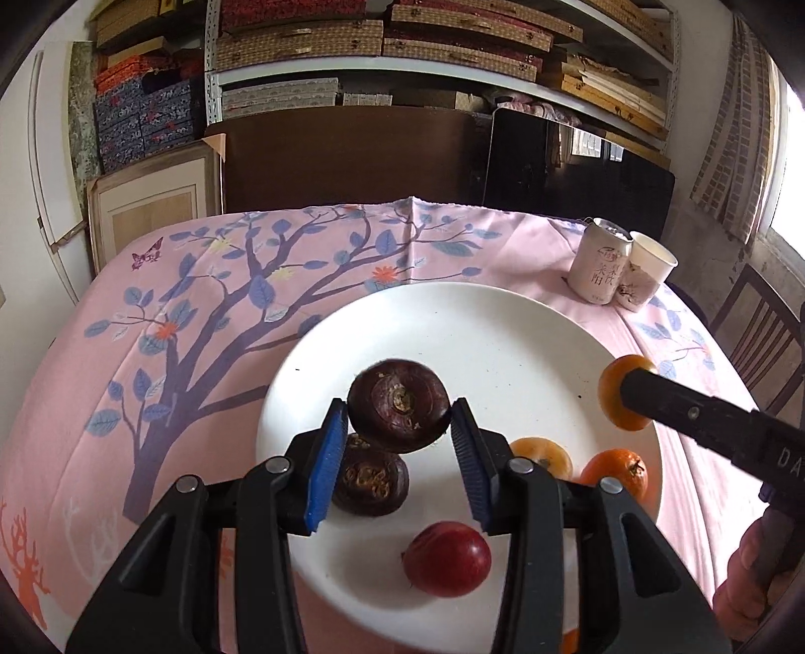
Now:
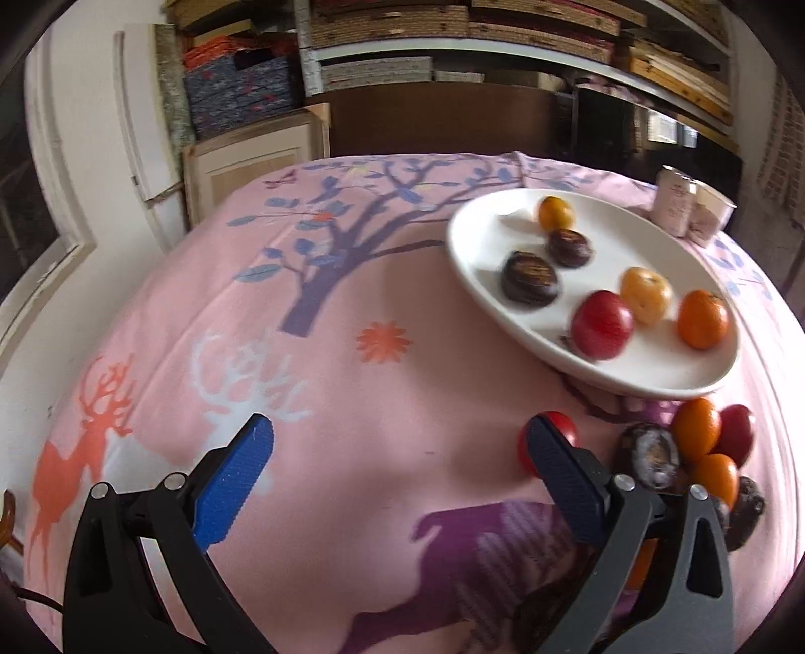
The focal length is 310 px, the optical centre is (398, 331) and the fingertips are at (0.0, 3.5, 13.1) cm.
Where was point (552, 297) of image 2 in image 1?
[389, 506]
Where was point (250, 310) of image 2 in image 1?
[98, 479]
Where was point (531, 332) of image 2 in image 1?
[336, 589]
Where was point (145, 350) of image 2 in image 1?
[33, 506]
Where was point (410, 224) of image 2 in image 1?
[247, 354]
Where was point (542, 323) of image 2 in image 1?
[377, 534]
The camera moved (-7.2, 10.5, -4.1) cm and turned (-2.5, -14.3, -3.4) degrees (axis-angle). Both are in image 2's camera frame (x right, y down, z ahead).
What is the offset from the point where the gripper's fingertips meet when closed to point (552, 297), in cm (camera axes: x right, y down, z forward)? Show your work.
Same point in image 1: (389, 506)
Lens distortion: too large to triangulate
Estimated depth ≈ 18.0 cm
Right of the camera ≈ 9.8 cm
Down from the camera ≈ -2.2 cm
Offset = (right, down, depth) - fingertips = (9.8, -2.2, 18.0) - (0.0, 3.5, 13.1) = (9.8, -5.7, 4.9) cm
Would the fingertips close on that exact spot? no
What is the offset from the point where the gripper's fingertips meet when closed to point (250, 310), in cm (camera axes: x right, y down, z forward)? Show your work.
Same point in image 1: (98, 479)
Lens distortion: too large to triangulate
Estimated depth ≈ 21.6 cm
Right of the camera ≈ -11.2 cm
Down from the camera ≈ -1.6 cm
Offset = (right, down, depth) - fingertips = (-11.2, -1.6, 21.6) - (0.0, 3.5, 13.1) = (-11.2, -5.1, 8.5) cm
Would the fingertips close on that exact spot? no
